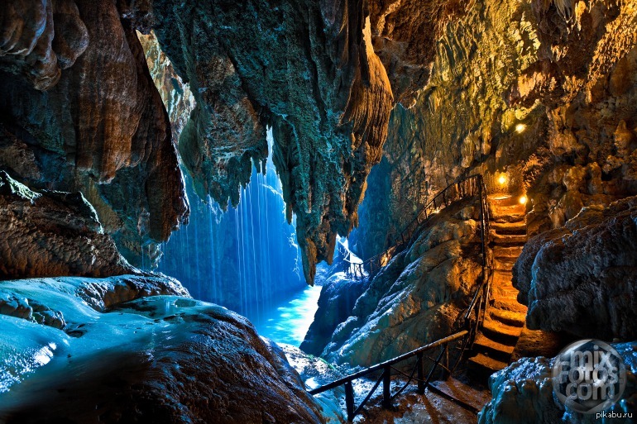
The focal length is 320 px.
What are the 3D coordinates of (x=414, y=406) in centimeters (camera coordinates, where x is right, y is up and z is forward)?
(144, -293, 480)

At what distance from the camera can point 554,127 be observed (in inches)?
419

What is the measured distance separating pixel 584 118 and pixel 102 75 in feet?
41.0

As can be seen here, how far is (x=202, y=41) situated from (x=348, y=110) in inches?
125

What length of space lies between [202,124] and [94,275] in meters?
4.23

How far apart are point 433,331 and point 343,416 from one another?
17.0 feet

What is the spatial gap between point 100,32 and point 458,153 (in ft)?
43.7

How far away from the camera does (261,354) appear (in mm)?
3299

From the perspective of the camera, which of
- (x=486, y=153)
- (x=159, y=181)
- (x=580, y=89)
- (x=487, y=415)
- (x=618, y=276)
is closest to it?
(x=487, y=415)

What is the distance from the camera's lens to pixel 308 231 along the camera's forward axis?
32.0 ft

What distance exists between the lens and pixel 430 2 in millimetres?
6594

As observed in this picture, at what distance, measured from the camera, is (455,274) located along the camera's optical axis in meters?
8.97

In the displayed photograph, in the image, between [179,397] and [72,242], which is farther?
[72,242]

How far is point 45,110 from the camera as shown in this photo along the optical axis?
504cm

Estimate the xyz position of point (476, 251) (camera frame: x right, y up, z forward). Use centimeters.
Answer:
(468, -117, 944)

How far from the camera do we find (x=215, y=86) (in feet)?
22.5

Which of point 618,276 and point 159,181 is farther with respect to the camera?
point 159,181

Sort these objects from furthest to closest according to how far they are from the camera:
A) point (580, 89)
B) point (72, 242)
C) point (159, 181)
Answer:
1. point (580, 89)
2. point (159, 181)
3. point (72, 242)

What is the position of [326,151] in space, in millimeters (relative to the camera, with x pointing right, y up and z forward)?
(199, 1526, 8070)

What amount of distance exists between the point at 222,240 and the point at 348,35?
3199cm

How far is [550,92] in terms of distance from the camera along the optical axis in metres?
9.13

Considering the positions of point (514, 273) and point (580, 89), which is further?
point (580, 89)

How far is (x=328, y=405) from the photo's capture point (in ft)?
12.5
